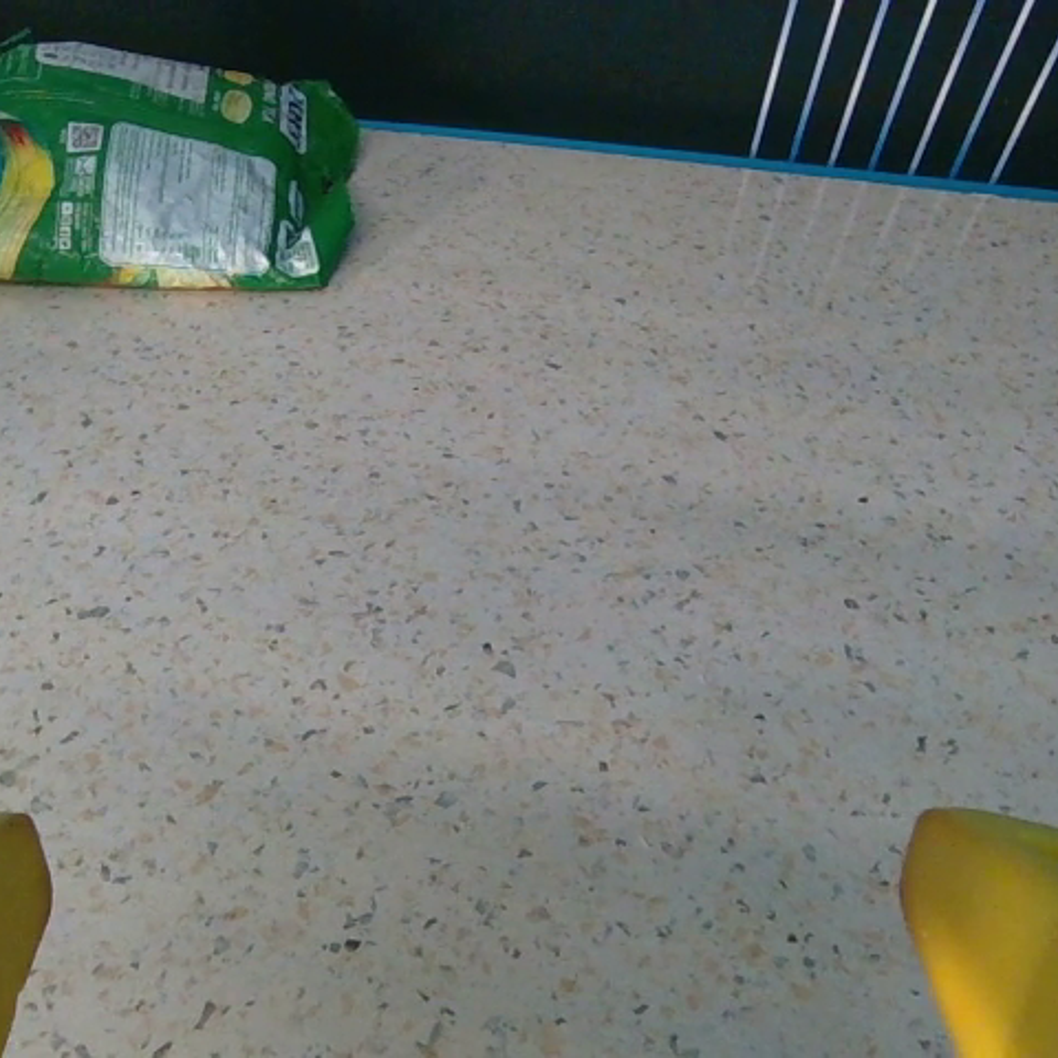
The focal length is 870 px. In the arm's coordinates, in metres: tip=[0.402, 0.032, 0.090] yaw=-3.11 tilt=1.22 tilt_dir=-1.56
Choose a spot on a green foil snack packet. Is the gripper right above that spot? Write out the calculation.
Green foil snack packet: at (104, 192)
Spot straight below the gripper: (453, 1047)
Gap right in the picture: about -0.122 m
Gap up in the picture: about 0.250 m
Picture right, in the arm's axes = (cos(yaw), sin(yaw)) = (cos(-3.11), sin(-3.11)) = (-1.000, -0.032)
Picture up, in the arm's axes = (-sin(yaw), cos(yaw)) = (0.032, -1.000)
Move = gap right * picture right + gap up * picture up = -0.122 * (-1.000, -0.032) + 0.250 * (0.032, -1.000) = (0.130, -0.246) m
Target = tip + move = (0.402, 0.032) + (0.130, -0.246) = (0.532, -0.214) m
Length of the move = sqrt(0.130^2 + (-0.246)^2) = 0.278 m
Lined up (within 0.02 m)? 0.278 >= 0.02, so no
